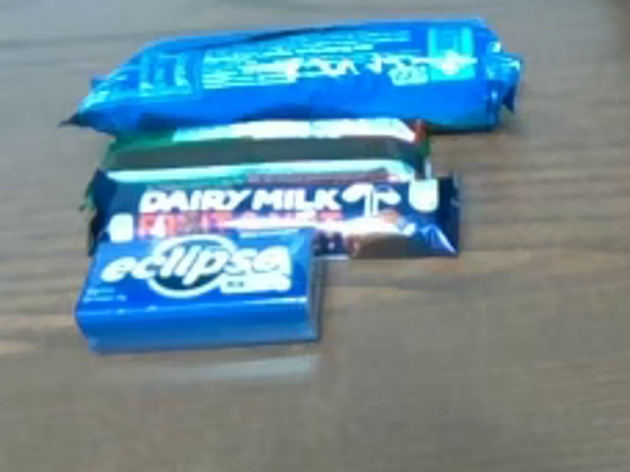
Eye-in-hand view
**Question:** I'm curious how wide the blue wrapper seen at (194,291) is.
**Answer:** 0.04 metres

**Question:** Please determine how far apart the blue wrapper seen at (194,291) and the shiny blue foil packet seen at (421,70) are.
**Answer:** 0.13 metres

**Question:** From this vantage point, how far off is the shiny blue foil packet seen at (421,70)?
**Answer:** 0.35 metres

**Question:** If you measured the blue wrapper seen at (194,291) with a tape, what would you get along its longest side?
**Answer:** 0.08 metres

